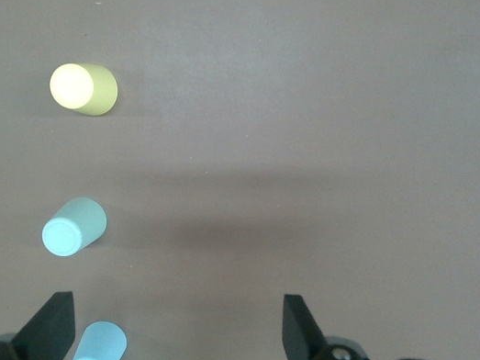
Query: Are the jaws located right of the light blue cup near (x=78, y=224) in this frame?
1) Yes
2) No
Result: 1) Yes
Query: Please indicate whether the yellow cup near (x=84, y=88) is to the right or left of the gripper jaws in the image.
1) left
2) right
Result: 1) left
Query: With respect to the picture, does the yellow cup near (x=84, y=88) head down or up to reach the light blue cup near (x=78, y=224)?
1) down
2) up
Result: 1) down
